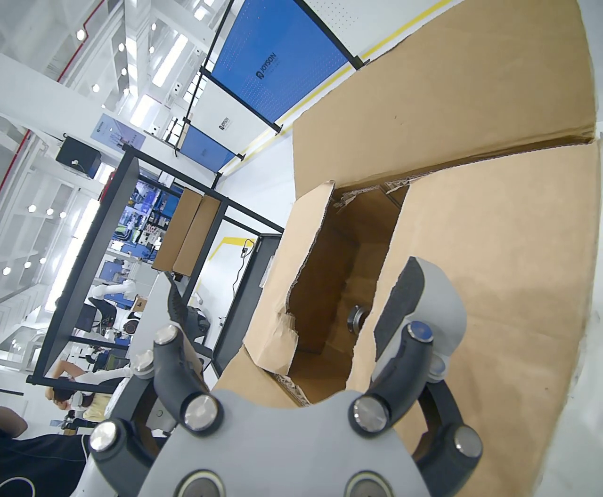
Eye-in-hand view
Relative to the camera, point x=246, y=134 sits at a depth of two hundred sixty-eight centimetres.
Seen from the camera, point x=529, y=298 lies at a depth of eleven centimetres.
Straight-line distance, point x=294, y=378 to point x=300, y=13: two hundred nine centimetres.
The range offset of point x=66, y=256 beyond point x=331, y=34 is one hundred ninety-one centimetres.
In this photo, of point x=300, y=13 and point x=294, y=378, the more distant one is point x=300, y=13.
